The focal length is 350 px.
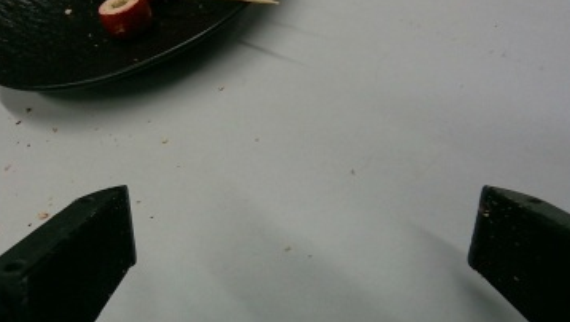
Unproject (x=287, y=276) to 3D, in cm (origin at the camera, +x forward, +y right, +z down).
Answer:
(11.3, 0.1, 3.8)

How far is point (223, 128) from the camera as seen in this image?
0.158 metres

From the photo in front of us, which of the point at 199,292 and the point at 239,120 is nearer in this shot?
the point at 199,292

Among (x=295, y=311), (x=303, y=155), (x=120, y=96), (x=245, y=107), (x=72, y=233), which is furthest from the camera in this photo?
(x=120, y=96)

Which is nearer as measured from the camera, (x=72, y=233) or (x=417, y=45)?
(x=72, y=233)

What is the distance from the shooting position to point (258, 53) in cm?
18.7

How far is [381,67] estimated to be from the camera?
0.165 m

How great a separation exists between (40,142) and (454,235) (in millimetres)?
196

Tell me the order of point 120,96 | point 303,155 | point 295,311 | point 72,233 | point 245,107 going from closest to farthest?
1. point 72,233
2. point 295,311
3. point 303,155
4. point 245,107
5. point 120,96

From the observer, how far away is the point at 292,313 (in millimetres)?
106

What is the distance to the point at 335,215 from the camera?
12.3 cm

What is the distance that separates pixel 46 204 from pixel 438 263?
0.160 metres

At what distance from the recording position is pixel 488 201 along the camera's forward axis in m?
0.080

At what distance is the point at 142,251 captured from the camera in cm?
12.7

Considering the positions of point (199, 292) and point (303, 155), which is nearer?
point (199, 292)

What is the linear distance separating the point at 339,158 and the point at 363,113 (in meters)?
0.025

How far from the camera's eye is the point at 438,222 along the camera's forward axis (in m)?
0.116

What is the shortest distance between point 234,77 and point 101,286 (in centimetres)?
12.8

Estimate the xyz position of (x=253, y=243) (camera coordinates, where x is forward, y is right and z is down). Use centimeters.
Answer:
(12.2, -1.1, 2.9)

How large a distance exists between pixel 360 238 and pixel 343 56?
9.7 cm

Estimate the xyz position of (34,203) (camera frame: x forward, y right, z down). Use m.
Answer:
(0.150, -0.114, 0.019)

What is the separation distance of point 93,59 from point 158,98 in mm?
45

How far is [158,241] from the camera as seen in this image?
0.421 ft
